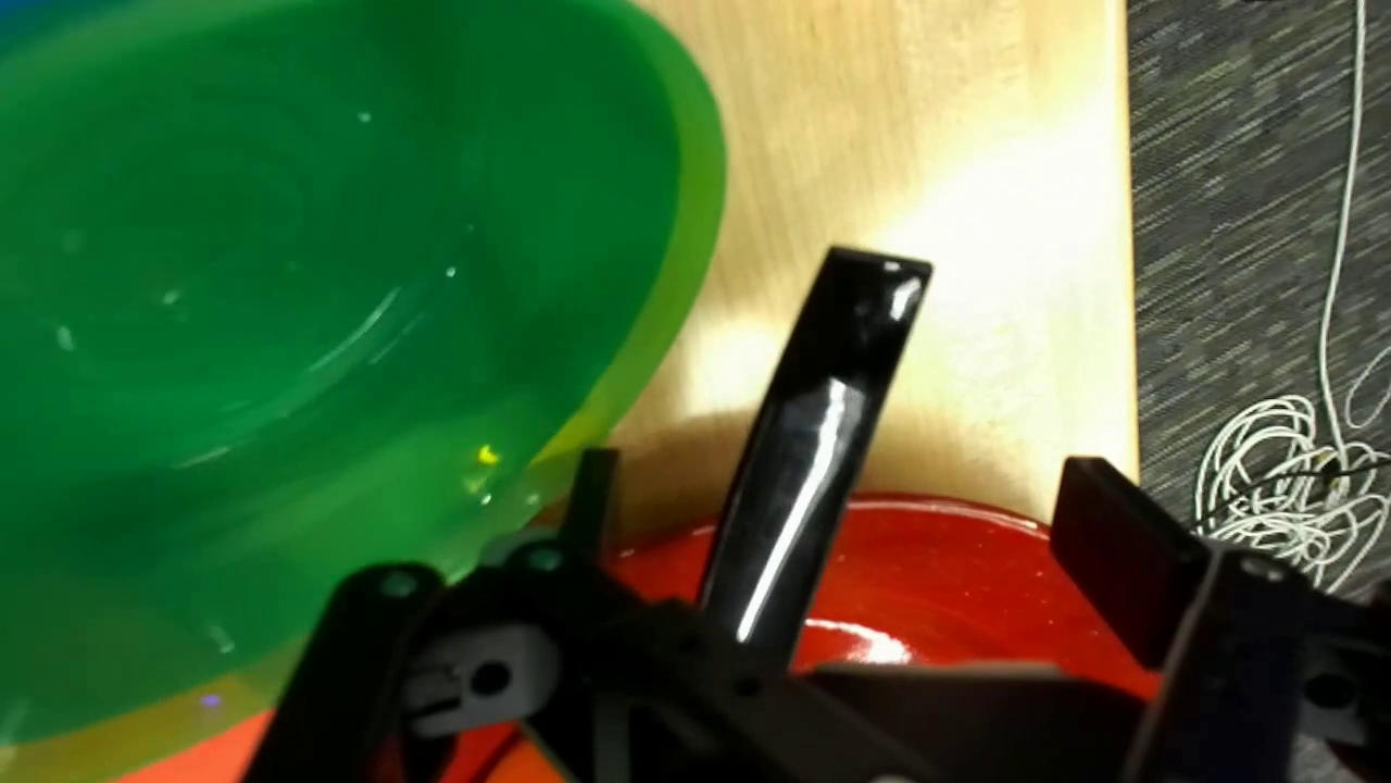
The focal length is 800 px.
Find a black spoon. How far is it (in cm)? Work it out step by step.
Position in the image: (810, 468)
Edge pixels: (753, 428), (861, 468)
Span in the image = √((861 − 753)² + (468 − 428)²) = 115 px
Actual span ≈ 1.7 cm
Distance from the camera = focal length × actual span / span in the image = 800 × 1.7 / 115 = 11.8 cm
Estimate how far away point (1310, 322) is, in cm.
153.1
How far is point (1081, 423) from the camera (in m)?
0.208
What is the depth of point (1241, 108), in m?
1.330
